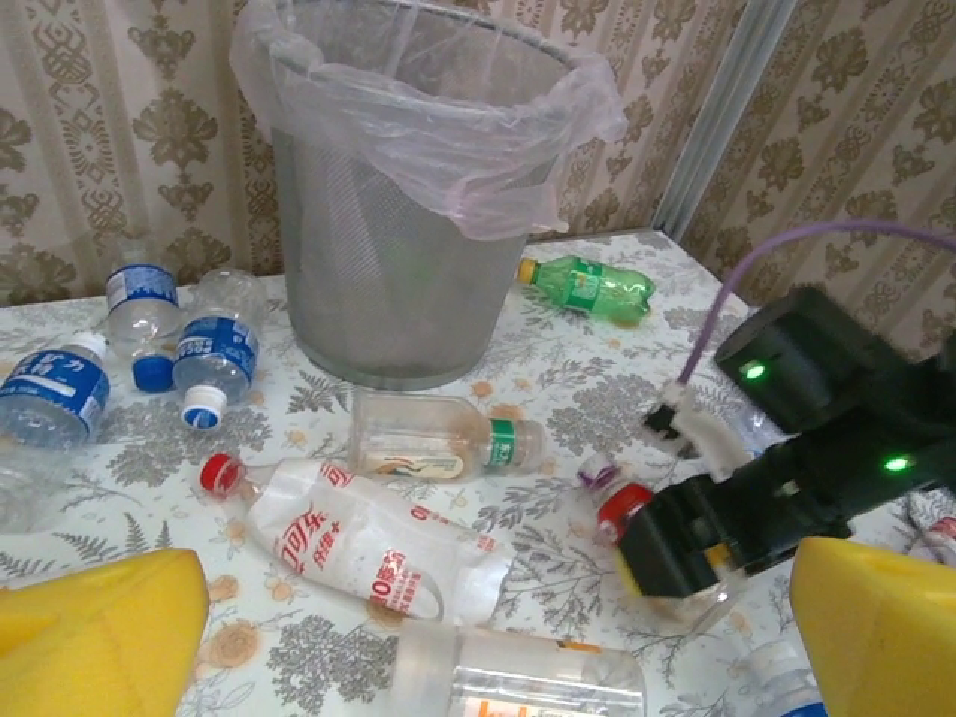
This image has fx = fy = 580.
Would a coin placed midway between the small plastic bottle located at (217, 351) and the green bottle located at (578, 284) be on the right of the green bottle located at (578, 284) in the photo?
no

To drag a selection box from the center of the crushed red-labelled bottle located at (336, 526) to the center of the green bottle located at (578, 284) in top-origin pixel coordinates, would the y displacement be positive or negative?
negative

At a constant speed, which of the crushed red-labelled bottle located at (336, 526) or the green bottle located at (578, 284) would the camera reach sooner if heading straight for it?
the crushed red-labelled bottle

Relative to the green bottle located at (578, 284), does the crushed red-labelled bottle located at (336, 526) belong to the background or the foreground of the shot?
the foreground

